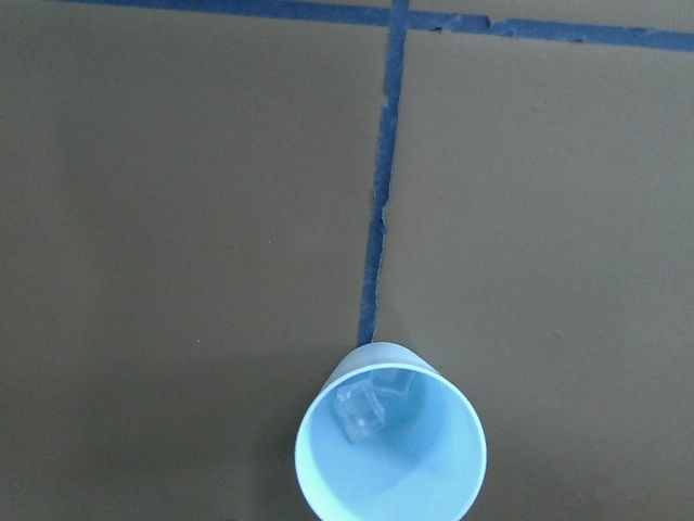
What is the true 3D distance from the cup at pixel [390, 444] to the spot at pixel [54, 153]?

About 9.7in, straight-line.

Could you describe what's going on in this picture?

A light blue cup with clear, cube-like pieces inside is seen from above on a plain grey-brown surface. Strips of darker blue tape run across the surface, with one running along the top and another leading down to the cup.

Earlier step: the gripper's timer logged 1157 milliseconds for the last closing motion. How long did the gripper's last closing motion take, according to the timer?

The timer logged 1157 milliseconds for the last closing motion.

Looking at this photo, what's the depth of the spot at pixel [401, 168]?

Approximately 10.9in.

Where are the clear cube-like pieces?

Inside the light blue cup

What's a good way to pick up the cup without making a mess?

Grip it gently by its sides and keep it upright so nothing inside falls out.

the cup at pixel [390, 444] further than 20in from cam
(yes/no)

No.

